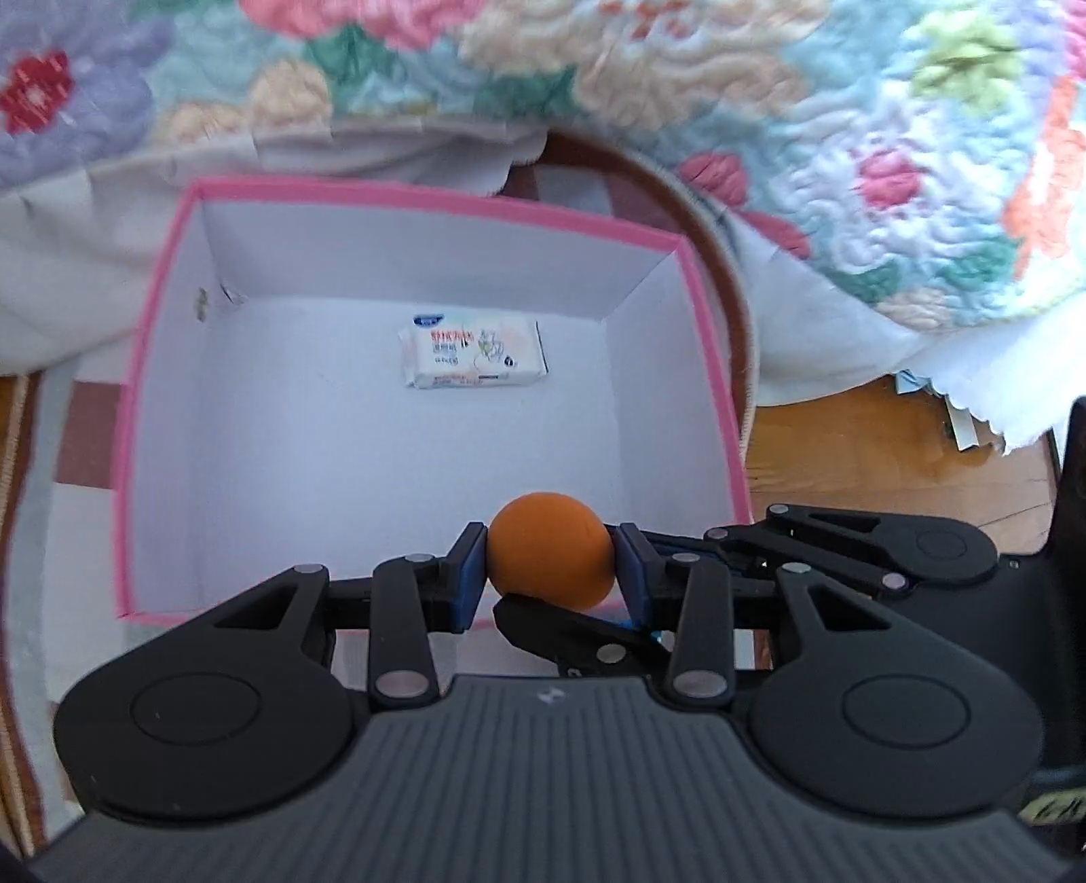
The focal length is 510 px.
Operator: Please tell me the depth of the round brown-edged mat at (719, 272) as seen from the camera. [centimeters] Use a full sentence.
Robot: In this image, the depth of the round brown-edged mat at (719, 272) is roughly 31.2 cm.
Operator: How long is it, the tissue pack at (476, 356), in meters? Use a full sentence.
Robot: The real-world length of the tissue pack at (476, 356) comes to approximately 0.087 m.
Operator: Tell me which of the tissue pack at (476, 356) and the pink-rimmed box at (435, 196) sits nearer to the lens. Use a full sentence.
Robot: Of the two, the tissue pack at (476, 356) and the pink-rimmed box at (435, 196), the one nearest the camera is the pink-rimmed box.
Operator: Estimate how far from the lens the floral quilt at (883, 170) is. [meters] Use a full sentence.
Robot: From where the picture was taken, the floral quilt at (883, 170) is about 0.203 m away.
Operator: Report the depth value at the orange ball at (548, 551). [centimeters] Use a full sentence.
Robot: Relative to the camera, the orange ball at (548, 551) sits at a depth of 12.9 cm.
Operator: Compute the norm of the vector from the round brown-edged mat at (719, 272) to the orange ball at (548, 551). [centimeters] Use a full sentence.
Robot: The Euclidean distance from the round brown-edged mat at (719, 272) to the orange ball at (548, 551) measures 25.2 cm.
